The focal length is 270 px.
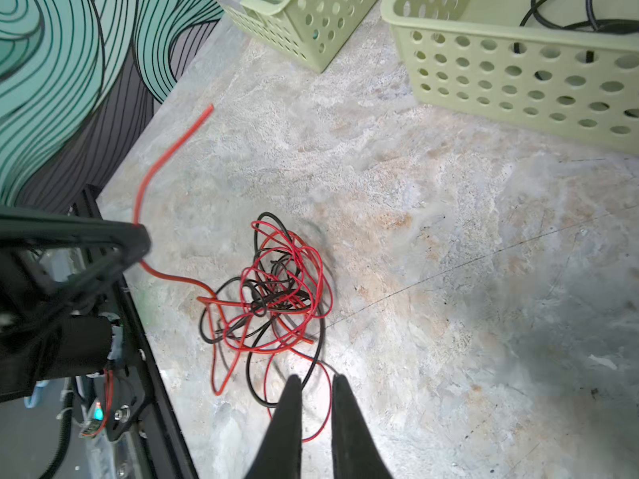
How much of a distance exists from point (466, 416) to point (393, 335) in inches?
2.40

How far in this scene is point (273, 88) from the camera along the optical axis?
338 millimetres

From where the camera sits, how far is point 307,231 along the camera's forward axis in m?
0.259

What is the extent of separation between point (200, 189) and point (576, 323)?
0.375 m

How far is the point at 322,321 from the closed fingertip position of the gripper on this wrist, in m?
0.134

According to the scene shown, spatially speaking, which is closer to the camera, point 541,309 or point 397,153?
point 541,309

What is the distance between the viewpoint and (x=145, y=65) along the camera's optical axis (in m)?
0.431

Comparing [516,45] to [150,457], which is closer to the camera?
[516,45]

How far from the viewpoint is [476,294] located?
190 millimetres

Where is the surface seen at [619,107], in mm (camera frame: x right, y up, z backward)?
(162, 67, -149)

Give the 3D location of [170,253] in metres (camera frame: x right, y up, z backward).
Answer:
(-0.191, -0.016, -0.338)

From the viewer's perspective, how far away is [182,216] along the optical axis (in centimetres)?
34.7

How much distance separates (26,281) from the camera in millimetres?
133

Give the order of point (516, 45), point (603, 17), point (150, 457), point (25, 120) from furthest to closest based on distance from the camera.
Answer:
point (25, 120) → point (150, 457) → point (603, 17) → point (516, 45)

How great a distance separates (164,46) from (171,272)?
36.0 centimetres

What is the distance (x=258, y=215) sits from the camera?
29.1 cm

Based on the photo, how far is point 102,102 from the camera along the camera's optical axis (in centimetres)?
42.3

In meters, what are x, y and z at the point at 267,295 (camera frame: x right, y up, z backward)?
(-0.046, -0.046, -0.239)

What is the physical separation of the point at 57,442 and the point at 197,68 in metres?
0.528

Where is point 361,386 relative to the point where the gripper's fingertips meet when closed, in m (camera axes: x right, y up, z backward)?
(0.033, -0.053, -0.108)

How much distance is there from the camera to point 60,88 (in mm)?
387

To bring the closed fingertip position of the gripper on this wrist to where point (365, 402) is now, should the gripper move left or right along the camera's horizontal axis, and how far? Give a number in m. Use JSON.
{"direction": "right", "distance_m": 0.036}

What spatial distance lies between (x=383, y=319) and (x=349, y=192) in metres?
0.109

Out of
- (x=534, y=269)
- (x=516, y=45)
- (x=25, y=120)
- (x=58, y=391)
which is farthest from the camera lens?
(x=25, y=120)

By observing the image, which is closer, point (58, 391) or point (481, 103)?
point (481, 103)

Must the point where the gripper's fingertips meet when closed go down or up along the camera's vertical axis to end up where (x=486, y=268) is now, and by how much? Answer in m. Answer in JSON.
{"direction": "up", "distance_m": 0.031}

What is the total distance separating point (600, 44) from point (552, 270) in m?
0.115
